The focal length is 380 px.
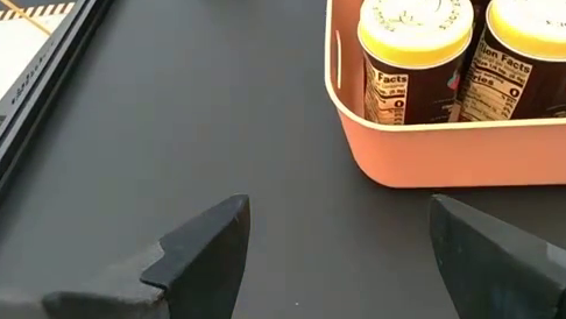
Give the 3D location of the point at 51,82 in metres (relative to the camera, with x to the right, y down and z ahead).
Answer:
(-0.206, -0.069, 0.347)

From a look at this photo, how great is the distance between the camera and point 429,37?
0.152m

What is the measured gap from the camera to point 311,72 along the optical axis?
0.308 metres

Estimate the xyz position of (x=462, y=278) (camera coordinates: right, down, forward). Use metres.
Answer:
(0.043, 0.028, 0.087)

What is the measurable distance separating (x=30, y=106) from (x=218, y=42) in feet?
0.545

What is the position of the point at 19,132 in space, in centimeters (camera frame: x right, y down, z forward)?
(-21.0, -2.2, 31.3)

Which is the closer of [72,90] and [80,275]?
[80,275]

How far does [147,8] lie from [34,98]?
0.488 feet

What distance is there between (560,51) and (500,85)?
0.033m

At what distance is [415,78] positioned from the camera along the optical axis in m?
0.165

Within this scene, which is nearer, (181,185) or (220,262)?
(220,262)

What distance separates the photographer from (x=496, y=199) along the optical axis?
0.721 ft

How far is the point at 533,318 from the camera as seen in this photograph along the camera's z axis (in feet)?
0.207

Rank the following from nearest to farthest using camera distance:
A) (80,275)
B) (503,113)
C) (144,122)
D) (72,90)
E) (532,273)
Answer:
(532,273), (503,113), (80,275), (144,122), (72,90)

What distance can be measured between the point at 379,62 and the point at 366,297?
0.411ft

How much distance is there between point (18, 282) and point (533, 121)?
308 mm

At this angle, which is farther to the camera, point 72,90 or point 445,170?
point 72,90

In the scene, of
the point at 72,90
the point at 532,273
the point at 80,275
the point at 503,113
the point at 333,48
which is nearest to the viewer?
the point at 532,273

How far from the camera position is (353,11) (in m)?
0.252

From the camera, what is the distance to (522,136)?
6.37 inches

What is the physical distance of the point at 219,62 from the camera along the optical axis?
0.337 m

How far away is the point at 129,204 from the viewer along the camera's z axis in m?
0.270

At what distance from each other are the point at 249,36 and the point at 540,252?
0.322m
